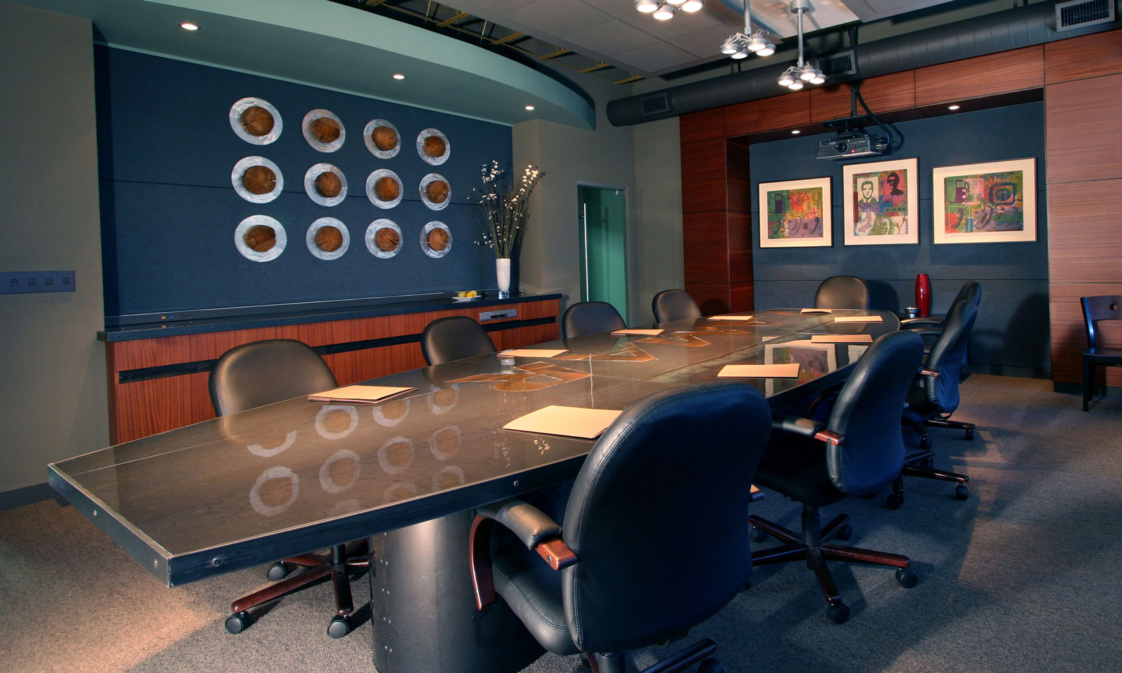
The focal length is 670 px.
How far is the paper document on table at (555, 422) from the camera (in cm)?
194.7
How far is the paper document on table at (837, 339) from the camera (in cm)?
352.5
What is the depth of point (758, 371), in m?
2.67
